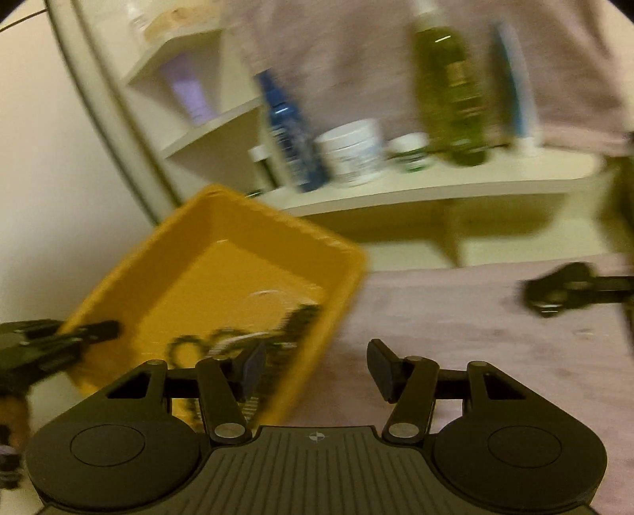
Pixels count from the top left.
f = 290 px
<question>The mauve towel at (455, 317) is how far from the camera?</question>
<answer>24.0cm.</answer>
<question>does the spot at pixel (391, 90) sit further than 60cm away from the lens
(yes/no)</question>
<answer>No.</answer>
<question>How far off is the mauve towel at (455, 317) from the spot at pixel (197, 287)?</question>
<answer>26.8cm.</answer>
<question>So how far away from us is the spot at pixel (308, 164) in this picture?</question>
<answer>31.6cm.</answer>
<question>Which of the spot at pixel (156, 258) and the spot at pixel (475, 321) is the camera farther from?</question>
<answer>The spot at pixel (156, 258).</answer>
<question>distance from camera to the spot at pixel (446, 315)?</question>
<answer>24.6cm.</answer>
<question>depth of the spot at pixel (197, 287)</question>
<answer>31.5cm.</answer>
<question>How far into the scene is the spot at pixel (476, 294), counting from the camera?</question>
<answer>24.7cm.</answer>
